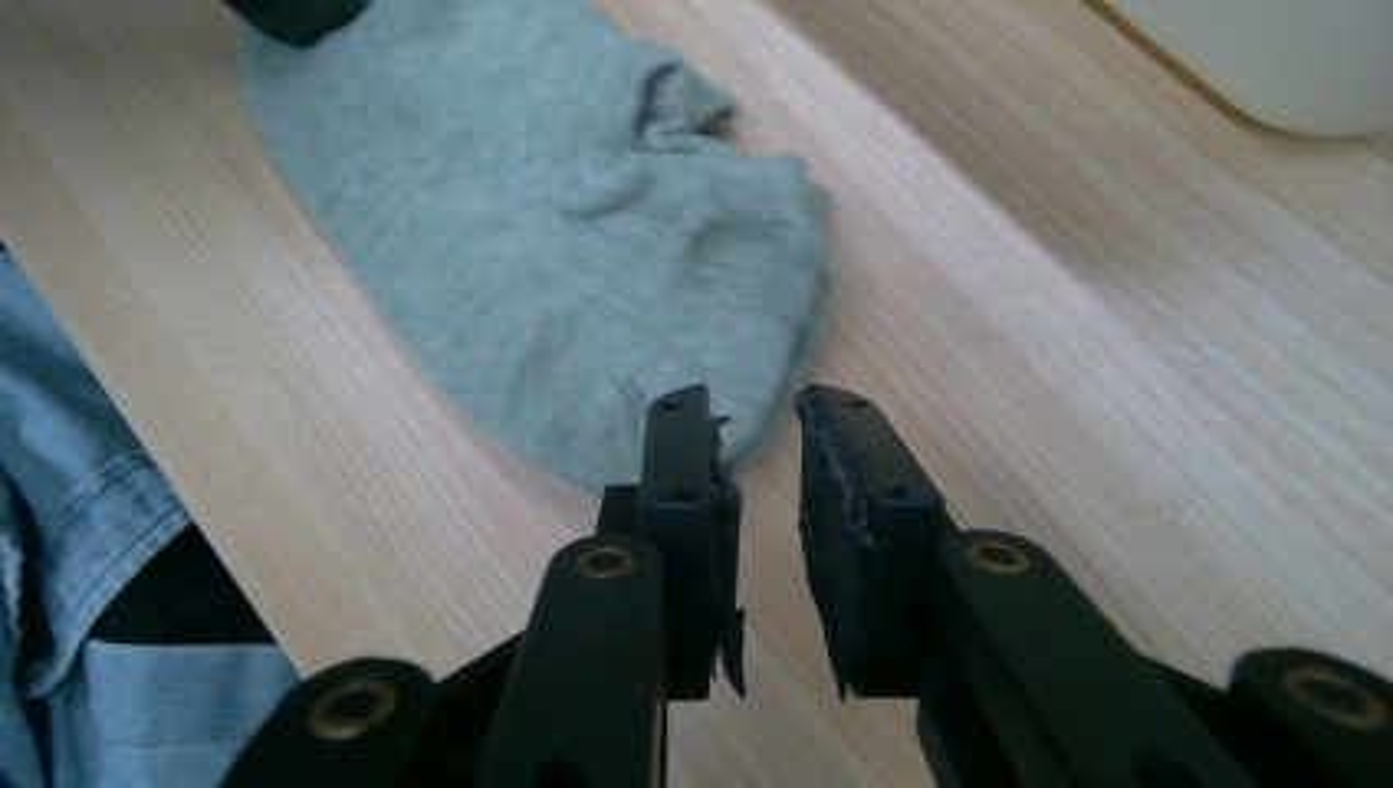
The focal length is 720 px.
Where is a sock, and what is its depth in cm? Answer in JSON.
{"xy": [543, 215], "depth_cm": 15.9}
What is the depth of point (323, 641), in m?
0.15
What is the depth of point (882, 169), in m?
0.15
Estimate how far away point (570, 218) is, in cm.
15.8
